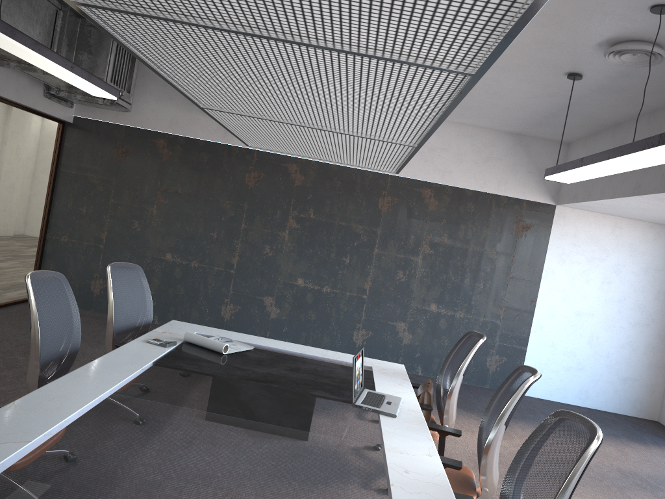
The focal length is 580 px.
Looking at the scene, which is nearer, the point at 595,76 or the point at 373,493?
the point at 373,493

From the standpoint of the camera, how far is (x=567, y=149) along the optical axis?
7499 mm

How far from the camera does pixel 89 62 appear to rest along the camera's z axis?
5.62 meters

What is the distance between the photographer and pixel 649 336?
7551 mm

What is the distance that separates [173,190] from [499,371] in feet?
16.3

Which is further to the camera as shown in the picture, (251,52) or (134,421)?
(134,421)

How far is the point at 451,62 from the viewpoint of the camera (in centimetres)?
181

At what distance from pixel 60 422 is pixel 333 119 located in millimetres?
1988

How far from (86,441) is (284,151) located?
11.0 feet

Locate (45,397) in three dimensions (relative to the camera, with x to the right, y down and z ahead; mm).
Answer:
(-1279, 660, 2563)

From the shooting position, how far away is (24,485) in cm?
183

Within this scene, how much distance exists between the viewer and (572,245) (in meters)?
7.54

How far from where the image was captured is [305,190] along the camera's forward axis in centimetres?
763

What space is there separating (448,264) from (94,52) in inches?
190

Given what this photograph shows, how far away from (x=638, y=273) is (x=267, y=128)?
5815 mm

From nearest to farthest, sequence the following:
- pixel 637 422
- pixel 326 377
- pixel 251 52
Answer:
pixel 251 52 < pixel 326 377 < pixel 637 422

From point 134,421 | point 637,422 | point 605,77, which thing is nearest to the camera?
point 134,421

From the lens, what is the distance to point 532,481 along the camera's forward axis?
231 cm

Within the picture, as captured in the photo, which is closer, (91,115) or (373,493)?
(373,493)

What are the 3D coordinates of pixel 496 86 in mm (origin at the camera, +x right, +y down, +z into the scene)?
(1580, -1574, 5549)

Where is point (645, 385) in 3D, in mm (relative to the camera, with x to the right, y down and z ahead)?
(4120, 1789, 7573)

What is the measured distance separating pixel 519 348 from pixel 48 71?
20.5ft

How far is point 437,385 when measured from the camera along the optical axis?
4.42m
